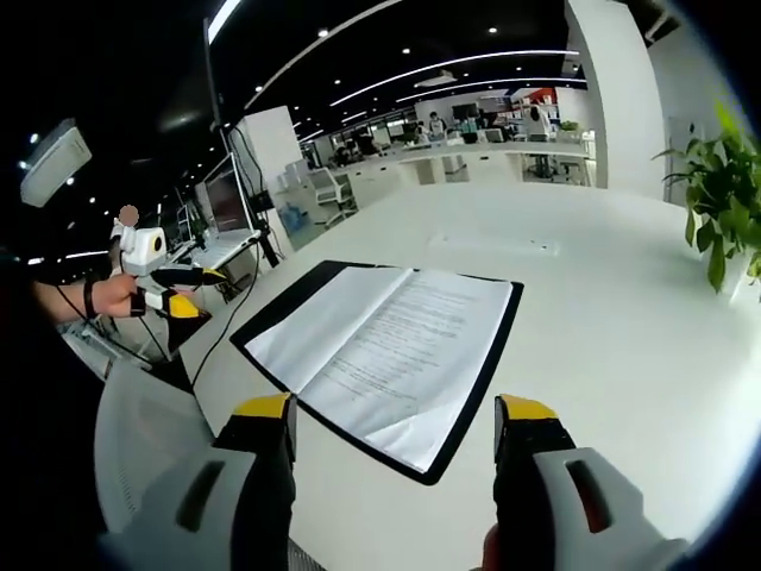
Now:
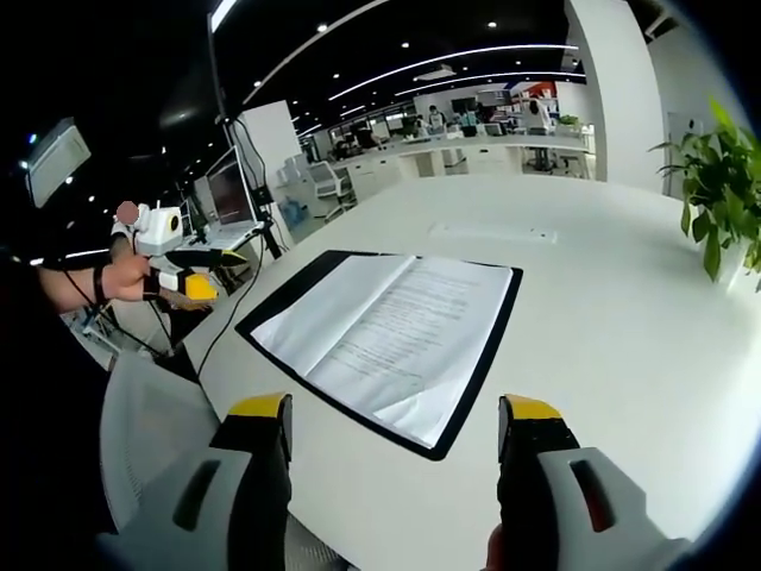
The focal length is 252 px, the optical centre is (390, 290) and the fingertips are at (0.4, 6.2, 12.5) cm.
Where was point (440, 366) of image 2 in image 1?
[435, 388]
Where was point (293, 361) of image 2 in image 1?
[285, 377]
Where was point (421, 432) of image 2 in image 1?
[414, 457]
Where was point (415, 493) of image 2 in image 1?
[408, 516]
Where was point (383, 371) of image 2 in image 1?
[376, 392]
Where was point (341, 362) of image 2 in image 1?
[334, 380]
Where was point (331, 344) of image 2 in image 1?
[324, 361]
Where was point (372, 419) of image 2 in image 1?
[365, 441]
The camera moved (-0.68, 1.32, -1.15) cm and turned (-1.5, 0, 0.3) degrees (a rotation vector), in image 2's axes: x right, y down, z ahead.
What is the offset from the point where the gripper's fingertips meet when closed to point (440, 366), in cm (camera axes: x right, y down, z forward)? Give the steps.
In image 1: (435, 388)
Lens distortion: too large to triangulate
Estimated depth ≈ 26.3 cm
Right of the camera ≈ 5.5 cm
Down from the camera ≈ 8.3 cm
Offset = (right, down, depth) − fingertips = (5.5, 8.3, 26.3) − (0.4, 6.2, 12.5) = (5.1, 2.1, 13.8) cm
Between the fingers? no
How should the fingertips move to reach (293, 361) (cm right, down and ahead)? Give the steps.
In image 1: (285, 377)
Lens distortion: small
Corrected for the turn = (285, 377) rotated by (1.5, 0, -0.3) degrees = (286, 370)
Disparity in y = 370 − 361 = 9 px, too small to triangulate
Estimated depth ≈ 33.6 cm
Right of the camera ≈ -14.2 cm
Down from the camera ≈ 10.2 cm
Offset = (right, down, depth) − fingertips = (-14.2, 10.2, 33.6) − (0.4, 6.2, 12.5) = (-14.6, 4.0, 21.1) cm
Between the fingers? no
